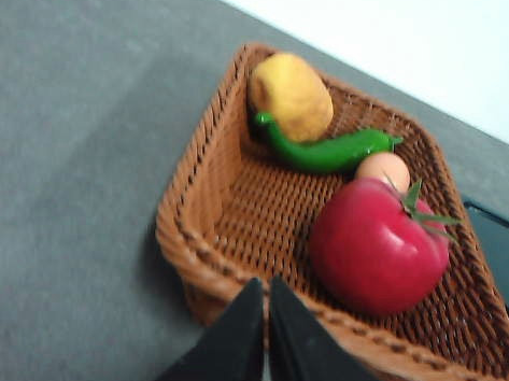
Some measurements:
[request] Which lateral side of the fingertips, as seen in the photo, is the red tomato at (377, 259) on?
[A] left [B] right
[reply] [B]
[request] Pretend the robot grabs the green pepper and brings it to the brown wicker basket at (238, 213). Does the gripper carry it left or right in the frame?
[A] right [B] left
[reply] [B]
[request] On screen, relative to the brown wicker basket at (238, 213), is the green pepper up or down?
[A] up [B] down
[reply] [A]
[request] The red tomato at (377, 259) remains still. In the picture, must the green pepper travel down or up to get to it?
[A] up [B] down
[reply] [B]
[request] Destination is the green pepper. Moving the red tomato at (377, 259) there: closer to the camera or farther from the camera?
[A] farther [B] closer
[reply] [A]
